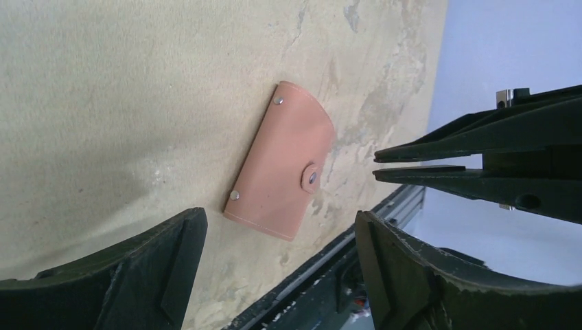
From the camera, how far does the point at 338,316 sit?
0.415m

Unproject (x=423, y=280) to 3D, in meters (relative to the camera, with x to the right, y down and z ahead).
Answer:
(0.033, 0.029, 0.074)

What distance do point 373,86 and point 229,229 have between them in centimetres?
24.3

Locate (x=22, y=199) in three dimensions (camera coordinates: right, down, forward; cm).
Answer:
(-11.0, 1.3, 11.8)

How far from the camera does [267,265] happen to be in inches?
10.42

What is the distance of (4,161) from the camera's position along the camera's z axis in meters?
0.112

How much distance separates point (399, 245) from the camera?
0.095m

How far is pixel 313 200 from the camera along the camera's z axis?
0.303 metres

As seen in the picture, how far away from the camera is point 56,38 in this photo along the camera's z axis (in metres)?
0.116

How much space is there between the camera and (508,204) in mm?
152

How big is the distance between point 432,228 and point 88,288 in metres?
0.735

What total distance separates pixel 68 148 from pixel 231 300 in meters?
0.166

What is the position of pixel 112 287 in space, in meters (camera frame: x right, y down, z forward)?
(-0.045, 0.030, 0.072)

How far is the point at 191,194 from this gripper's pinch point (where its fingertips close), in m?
0.067

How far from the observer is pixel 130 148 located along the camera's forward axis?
0.484ft

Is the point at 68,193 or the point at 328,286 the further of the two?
the point at 328,286

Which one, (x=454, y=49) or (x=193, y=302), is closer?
(x=193, y=302)

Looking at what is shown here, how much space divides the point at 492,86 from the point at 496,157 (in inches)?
18.76

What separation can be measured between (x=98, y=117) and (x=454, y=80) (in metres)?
0.623

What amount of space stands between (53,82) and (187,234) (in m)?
0.081

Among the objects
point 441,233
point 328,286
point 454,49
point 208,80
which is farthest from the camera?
point 441,233

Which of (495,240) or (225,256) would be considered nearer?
(225,256)

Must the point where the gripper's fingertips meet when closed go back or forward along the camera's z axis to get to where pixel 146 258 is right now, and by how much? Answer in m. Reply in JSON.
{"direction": "back", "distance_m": 0.060}

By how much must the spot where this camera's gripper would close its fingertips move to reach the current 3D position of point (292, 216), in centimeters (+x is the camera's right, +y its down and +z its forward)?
(0.5, 1.6, 8.9)

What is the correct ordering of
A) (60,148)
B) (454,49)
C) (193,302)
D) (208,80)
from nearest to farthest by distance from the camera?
(60,148) < (208,80) < (193,302) < (454,49)

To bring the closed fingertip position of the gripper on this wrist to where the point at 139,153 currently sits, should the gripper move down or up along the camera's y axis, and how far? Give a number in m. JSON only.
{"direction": "up", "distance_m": 0.031}

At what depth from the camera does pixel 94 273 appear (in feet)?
0.229
